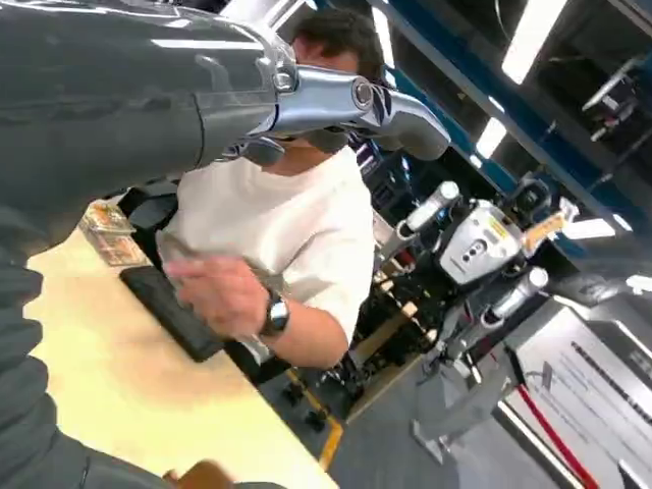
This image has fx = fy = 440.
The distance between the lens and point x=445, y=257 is 188.9 cm.
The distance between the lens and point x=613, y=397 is 479.9 cm.
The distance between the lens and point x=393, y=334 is 208.8 cm.
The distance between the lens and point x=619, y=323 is 492.4 cm.
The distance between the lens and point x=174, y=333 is 56.4 cm.
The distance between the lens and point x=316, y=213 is 76.8 cm.
